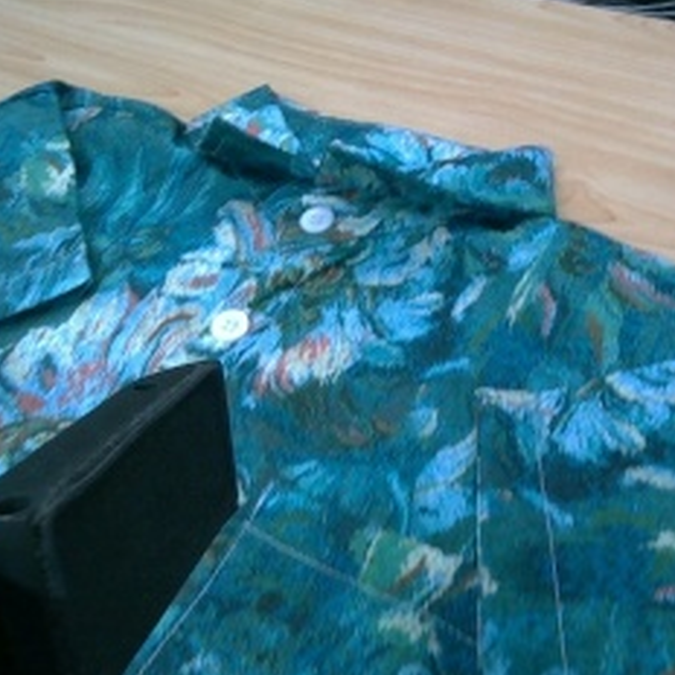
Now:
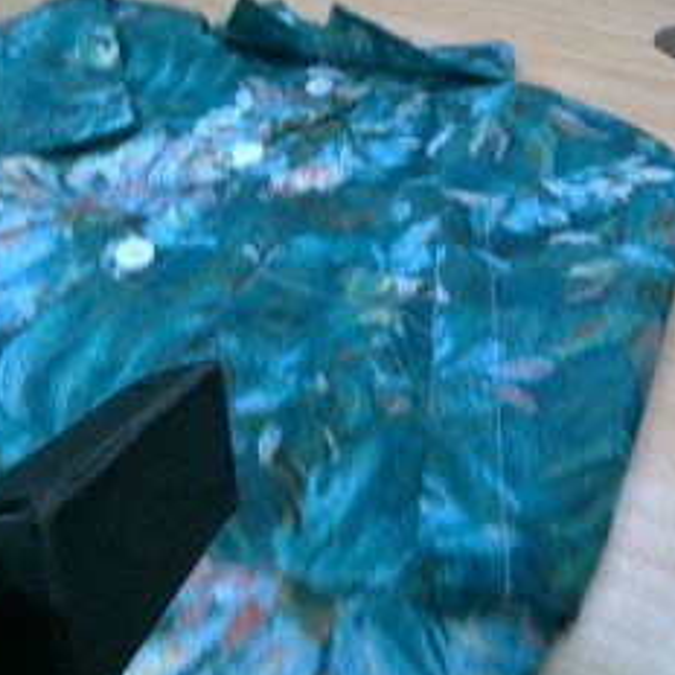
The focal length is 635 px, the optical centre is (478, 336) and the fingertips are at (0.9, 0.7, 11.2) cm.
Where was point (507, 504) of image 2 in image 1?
out of view
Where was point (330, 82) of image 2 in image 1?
[329, 214]
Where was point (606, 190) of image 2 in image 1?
out of view
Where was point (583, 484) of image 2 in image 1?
out of view
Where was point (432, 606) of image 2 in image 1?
out of view
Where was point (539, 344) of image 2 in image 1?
out of view
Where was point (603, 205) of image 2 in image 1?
out of view
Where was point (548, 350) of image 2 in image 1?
out of view
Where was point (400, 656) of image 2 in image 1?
out of view
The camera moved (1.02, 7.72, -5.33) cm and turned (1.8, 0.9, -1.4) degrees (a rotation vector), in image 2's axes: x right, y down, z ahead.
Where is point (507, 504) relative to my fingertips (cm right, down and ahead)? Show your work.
Same point in image 1: out of view, so can't triangulate
Estimated depth ≈ 14.9 cm
Right of the camera = (x - centre x) * depth / focal length = (507 - 478) * 14.9 / 635 = 0.7 cm
Down from the camera = (y - centre y) * depth / focal length = (504 - 336) * 14.9 / 635 = 3.9 cm
Offset = (right, down, depth) - fingertips = (0.7, 3.9, 14.9) - (0.9, 0.7, 11.2) = (-0.2, 3.2, 3.7) cm
Between the fingers? no
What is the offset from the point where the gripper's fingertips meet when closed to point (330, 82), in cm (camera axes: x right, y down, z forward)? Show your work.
Same point in image 1: (329, 214)
Lens distortion: small
Corrected for the turn = (329, 214) rotated by (-1.8, -0.9, 1.4) degrees = (322, 230)
Shift in y = 230 - 82 = 148 px
Pixels from centre = 230 - 336 = -106 px
Depth = (focal length * move down - pixels from centre * move ahead) / shift = (635 * 7.72 - (-106) * (-5.33)) / 148 = (4902.2 - 564.98) / 148 = 4337.22 / 148 = 29.3 cm
Right of the camera = (x - centre x) * depth / focal length = (330 - 478) * 29.3 / 635 = -6.8 cm
Down from the camera = (y - centre y) * depth / focal length = (82 - 336) * 29.3 / 635 = -11.7 cm
Offset = (right, down, depth) - fingertips = (-6.8, -11.7, 29.3) - (0.9, 0.7, 11.2) = (-7.7, -12.4, 18.1) cm
Between the fingers? no
